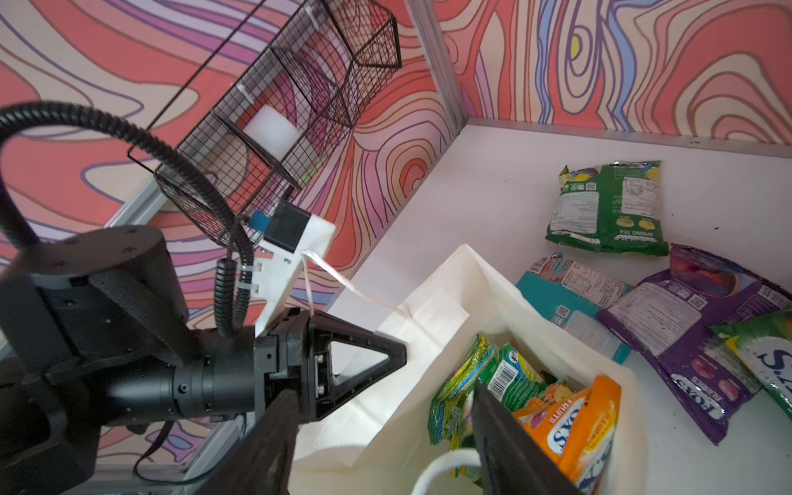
- forward gap from the fingertips along the approach axis to the purple pouch near (699, 294): 181 millimetres
- the green pouch near (606, 215) side-to-side offset relative to the gripper: 317 millimetres right
- end effector to the green pouch near (606, 215) axial: 312 millimetres
- the purple pouch near (699, 294) lateral displacement relative to the gripper: 333 millimetres right
